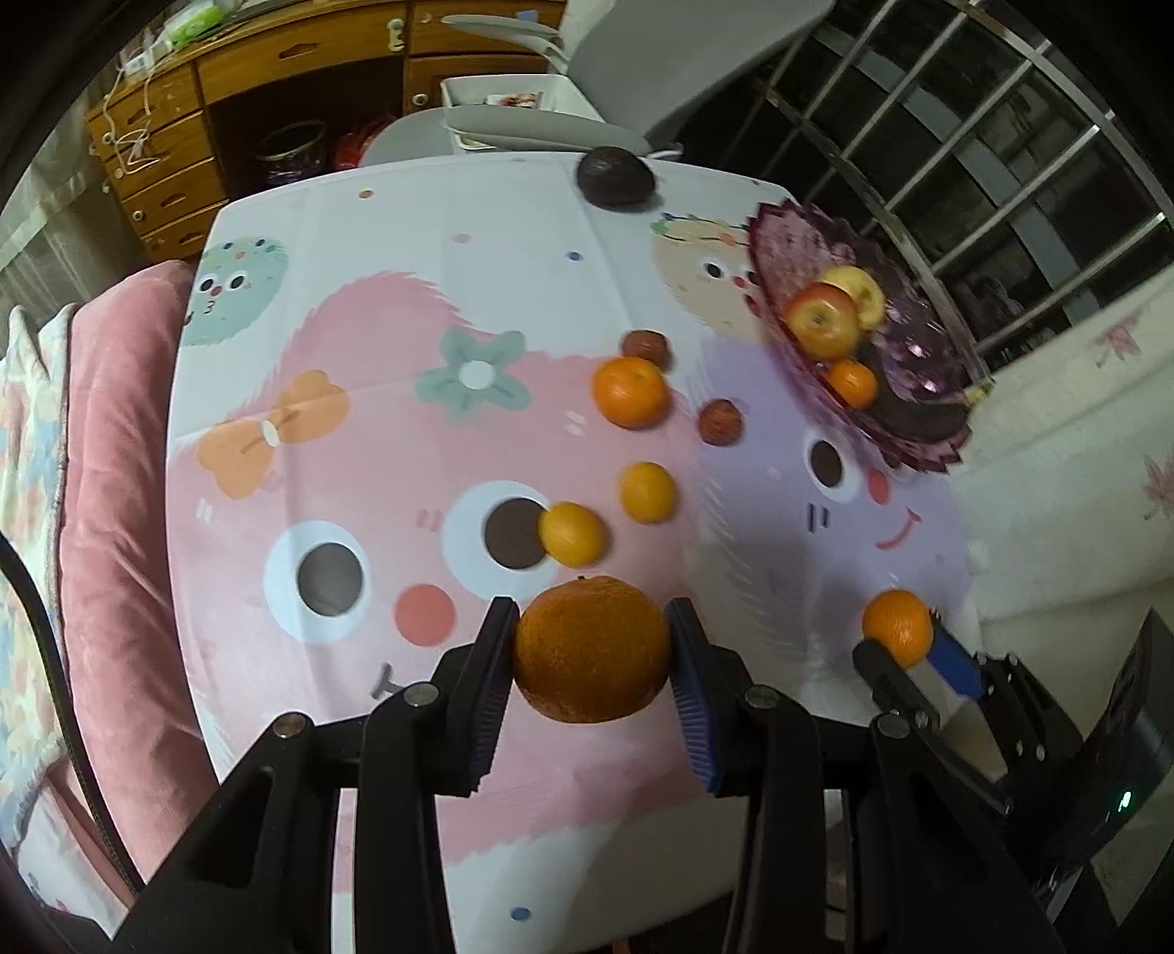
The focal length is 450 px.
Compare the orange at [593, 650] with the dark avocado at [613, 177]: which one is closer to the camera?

The orange

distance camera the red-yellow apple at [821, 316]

306 mm

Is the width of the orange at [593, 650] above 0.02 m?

Yes

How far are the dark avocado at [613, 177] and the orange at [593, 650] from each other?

374 mm

